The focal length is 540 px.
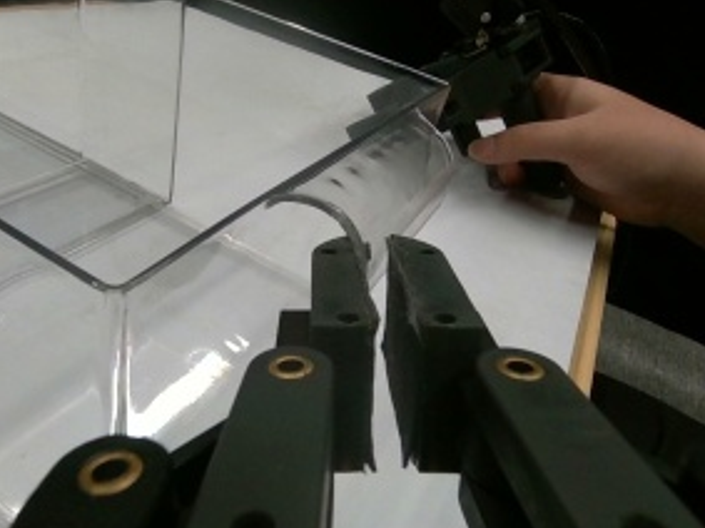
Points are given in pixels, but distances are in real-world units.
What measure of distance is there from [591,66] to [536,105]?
0.151 ft

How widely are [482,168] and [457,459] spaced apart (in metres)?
0.350

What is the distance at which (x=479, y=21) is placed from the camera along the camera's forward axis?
0.321 meters

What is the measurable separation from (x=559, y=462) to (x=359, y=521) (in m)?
0.119

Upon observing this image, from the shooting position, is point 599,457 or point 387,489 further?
point 387,489

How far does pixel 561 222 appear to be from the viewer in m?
0.364

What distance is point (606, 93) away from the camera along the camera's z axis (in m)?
0.338

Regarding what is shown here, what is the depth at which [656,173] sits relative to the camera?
0.323m

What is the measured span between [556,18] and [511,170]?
0.096m

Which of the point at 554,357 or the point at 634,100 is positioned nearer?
the point at 554,357

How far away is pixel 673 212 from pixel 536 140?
0.317ft

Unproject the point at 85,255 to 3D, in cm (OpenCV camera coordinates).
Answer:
(-11.0, -0.4, 21.6)

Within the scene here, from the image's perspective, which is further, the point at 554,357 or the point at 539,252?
the point at 539,252

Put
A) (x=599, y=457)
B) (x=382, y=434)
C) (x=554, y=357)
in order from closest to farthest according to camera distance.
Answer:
(x=599, y=457) < (x=382, y=434) < (x=554, y=357)

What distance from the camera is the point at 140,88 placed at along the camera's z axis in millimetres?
228

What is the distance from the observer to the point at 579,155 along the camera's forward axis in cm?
32.5

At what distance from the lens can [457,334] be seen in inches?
3.06

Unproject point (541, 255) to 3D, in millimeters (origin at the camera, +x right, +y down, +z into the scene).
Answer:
(109, -5, 321)

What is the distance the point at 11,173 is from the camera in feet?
0.815

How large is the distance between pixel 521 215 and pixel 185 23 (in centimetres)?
23.6

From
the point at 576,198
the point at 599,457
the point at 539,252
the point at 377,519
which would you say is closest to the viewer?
the point at 599,457

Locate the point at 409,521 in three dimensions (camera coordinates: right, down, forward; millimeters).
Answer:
(17, 77, 164)

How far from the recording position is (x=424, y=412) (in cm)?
8.0
